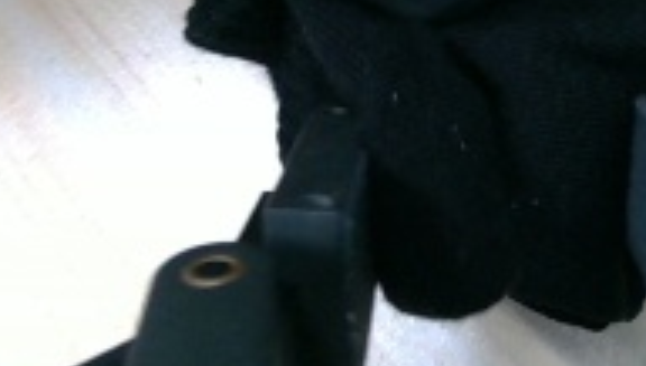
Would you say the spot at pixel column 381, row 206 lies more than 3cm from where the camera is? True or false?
true

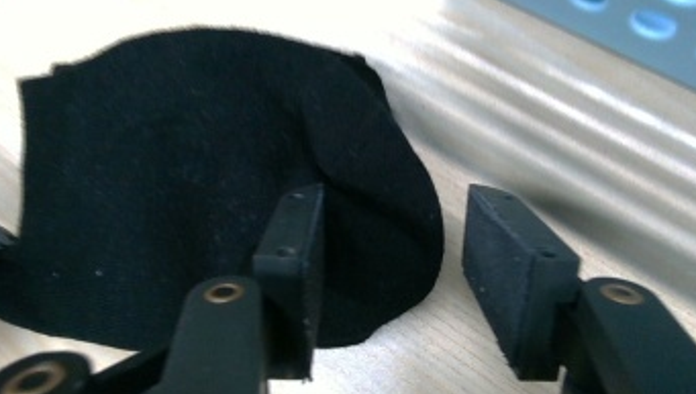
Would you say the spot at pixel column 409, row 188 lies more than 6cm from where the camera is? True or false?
true

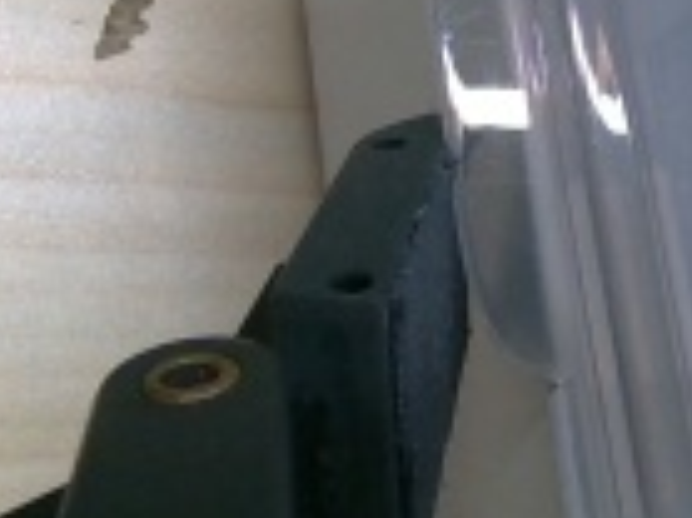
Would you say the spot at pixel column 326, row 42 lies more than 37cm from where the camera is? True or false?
false

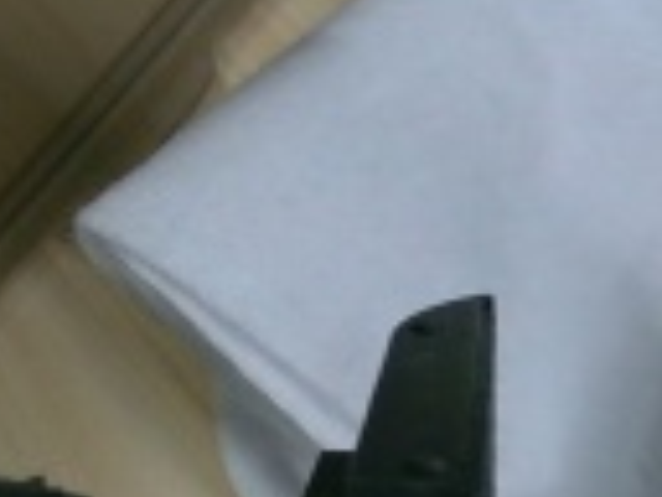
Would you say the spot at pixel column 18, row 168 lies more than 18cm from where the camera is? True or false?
true

